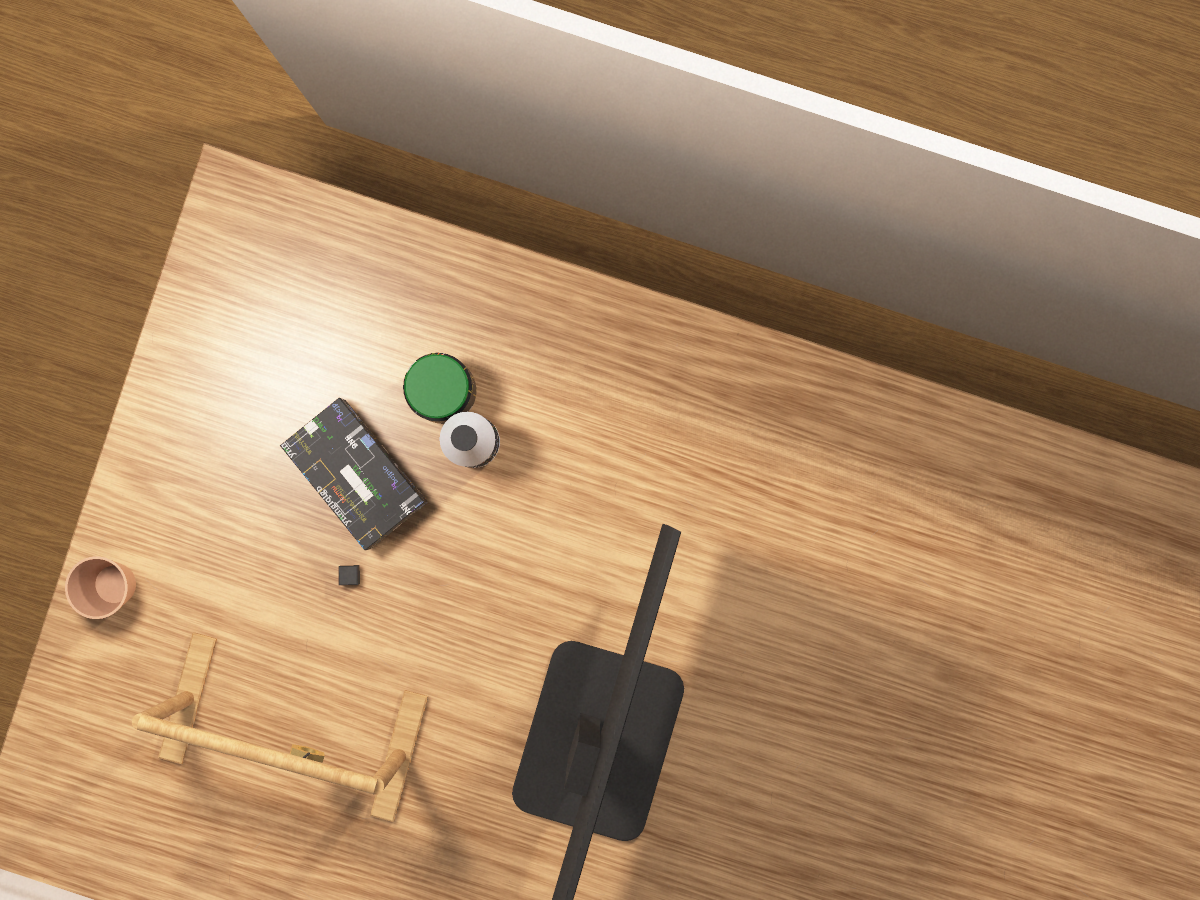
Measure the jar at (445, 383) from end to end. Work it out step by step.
Physical span: about 8.3 cm
Opposite edges: (407, 403), (469, 371)
Span in pixels = sqrt((469 - 407)^2 + (403 - 371)^2) = 70 px
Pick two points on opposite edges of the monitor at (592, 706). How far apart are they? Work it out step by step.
Physical span: about 16.9 cm
Opposite edges: (541, 691), (672, 730)
Span in pixels = sqrt((672 - 541)^2 + (730 - 691)^2) = 137 px
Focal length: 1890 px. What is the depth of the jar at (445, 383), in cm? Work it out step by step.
Distance from the camera = focal length * physical span / span in pixels = 1890 * 8.3 / 70 = 224.1 cm
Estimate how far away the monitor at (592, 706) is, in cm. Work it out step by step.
Distance from the camera = focal length * physical span / span in pixels = 1890 * 16.9 / 137 = 233.1 cm
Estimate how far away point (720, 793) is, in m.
2.343
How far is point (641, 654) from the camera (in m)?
1.874
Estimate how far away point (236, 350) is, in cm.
235.6
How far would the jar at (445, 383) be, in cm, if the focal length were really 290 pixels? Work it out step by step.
Distance from the camera = focal length * physical span / span in pixels = 290 * 8.3 / 70 = 34.4 cm
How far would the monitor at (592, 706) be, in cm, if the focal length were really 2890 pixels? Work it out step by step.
Distance from the camera = focal length * physical span / span in pixels = 2890 * 16.9 / 137 = 356.5 cm
